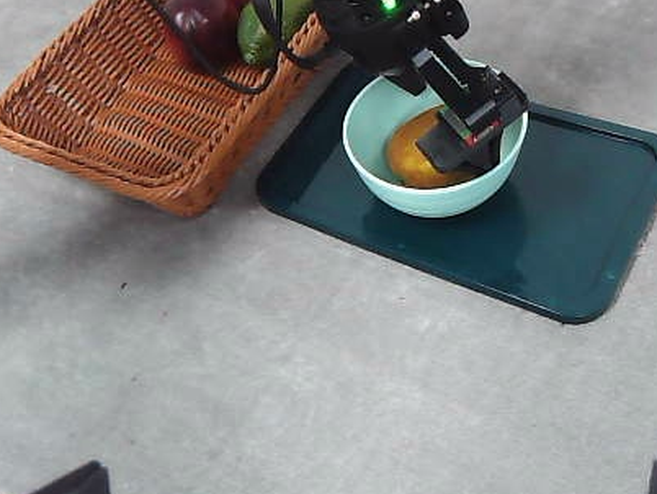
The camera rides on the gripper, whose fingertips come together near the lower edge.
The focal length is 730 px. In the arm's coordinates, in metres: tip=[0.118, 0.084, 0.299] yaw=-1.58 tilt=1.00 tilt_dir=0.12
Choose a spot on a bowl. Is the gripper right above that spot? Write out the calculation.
Bowl: at (375, 162)
Where the gripper would land: below the picture
Gap right in the picture ≈ -0.048 m
Gap up in the picture ≈ 0.316 m
Picture right, in the arm's axes = (cos(yaw), sin(yaw)) = (cos(-1.58), sin(-1.58)) = (-0.009, -1.000)
Picture up, in the arm's axes = (-sin(yaw), cos(yaw)) = (1.000, -0.009)
Move = gap right · picture right + gap up · picture up = -0.048 · (-0.009, -1.000) + 0.316 · (1.000, -0.009) = (0.316, 0.045) m
New position = tip + move = (0.118, 0.084) + (0.316, 0.045) = (0.434, 0.129) m
Distance to move = √(0.316² + 0.045²) = 0.319 m
Lined up (within 0.02 m)? 0.319 ≥ 0.02, so no
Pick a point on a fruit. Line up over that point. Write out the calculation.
Fruit: at (414, 159)
Where the gripper would land: below the picture
Gap right in the picture ≈ -0.020 m
Gap up in the picture ≈ 0.308 m
Picture right, in the arm's axes = (cos(yaw), sin(yaw)) = (cos(-1.58), sin(-1.58)) = (-0.009, -1.000)
Picture up, in the arm's axes = (-sin(yaw), cos(yaw)) = (1.000, -0.009)
Move = gap right · picture right + gap up · picture up = -0.020 · (-0.009, -1.000) + 0.308 · (1.000, -0.009) = (0.308, 0.017) m
New position = tip + move = (0.118, 0.084) + (0.308, 0.017) = (0.426, 0.101) m
Distance to move = √(0.308² + 0.017²) = 0.308 m
Lined up to begin with (within 0.02 m)? 0.308 ≥ 0.02, so no
